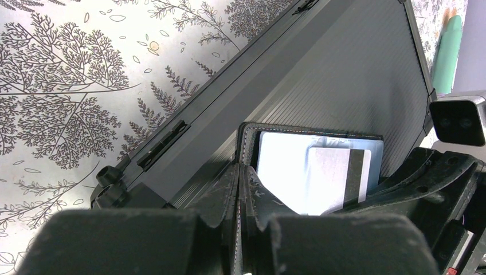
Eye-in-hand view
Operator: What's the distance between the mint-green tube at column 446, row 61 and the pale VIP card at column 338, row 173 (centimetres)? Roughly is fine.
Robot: The distance is about 52 centimetres.
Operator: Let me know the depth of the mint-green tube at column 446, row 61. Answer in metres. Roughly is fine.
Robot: Somewhere near 0.51 metres.
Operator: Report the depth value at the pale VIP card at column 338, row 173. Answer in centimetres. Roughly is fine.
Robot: The depth is 18 centimetres.
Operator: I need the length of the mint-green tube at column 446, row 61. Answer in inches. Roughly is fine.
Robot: 7 inches, roughly.
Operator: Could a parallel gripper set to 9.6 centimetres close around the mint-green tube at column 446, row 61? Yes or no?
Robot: yes
